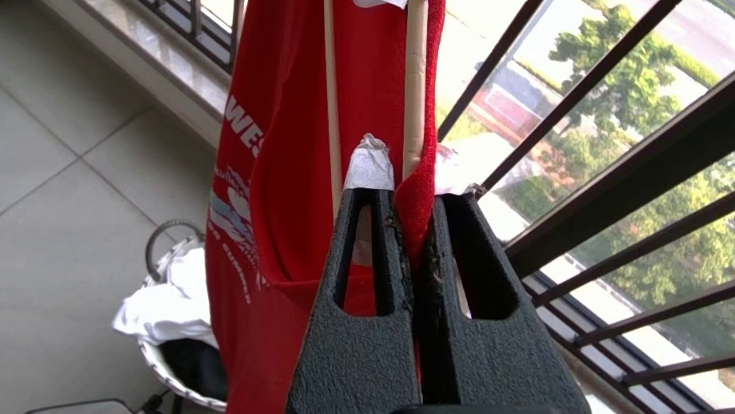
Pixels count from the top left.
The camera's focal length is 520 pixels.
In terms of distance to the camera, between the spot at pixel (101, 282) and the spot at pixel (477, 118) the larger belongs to the spot at pixel (101, 282).
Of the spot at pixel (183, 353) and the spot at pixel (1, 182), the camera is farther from the spot at pixel (1, 182).
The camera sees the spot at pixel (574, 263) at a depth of one hundred two centimetres.
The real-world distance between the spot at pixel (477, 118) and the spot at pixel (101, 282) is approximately ninety-six centimetres.
